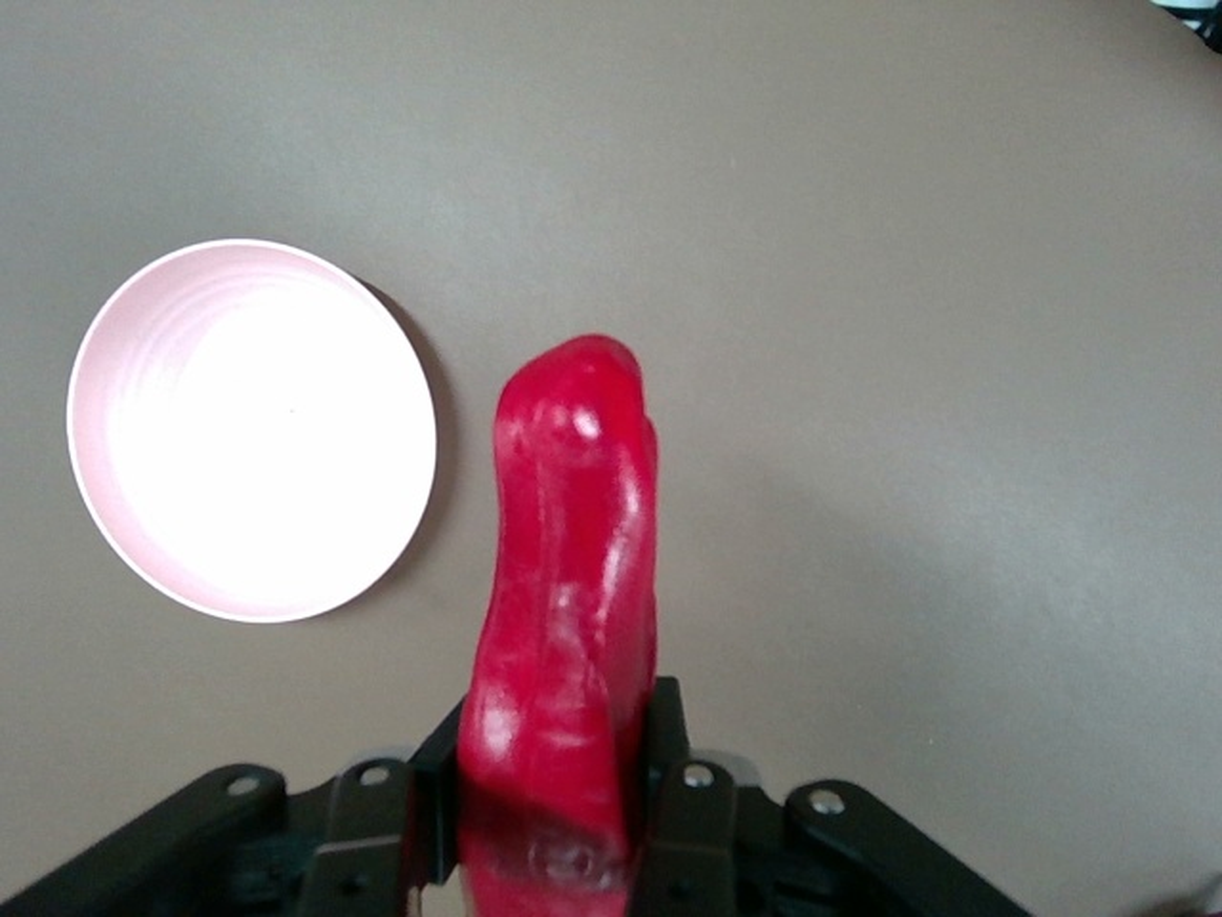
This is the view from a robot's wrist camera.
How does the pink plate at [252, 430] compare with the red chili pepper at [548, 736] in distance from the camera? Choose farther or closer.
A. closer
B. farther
B
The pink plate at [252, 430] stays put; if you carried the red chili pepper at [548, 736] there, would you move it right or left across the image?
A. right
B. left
B
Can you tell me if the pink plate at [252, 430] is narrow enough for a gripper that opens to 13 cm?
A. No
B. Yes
A
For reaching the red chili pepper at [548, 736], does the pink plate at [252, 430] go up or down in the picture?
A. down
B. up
A
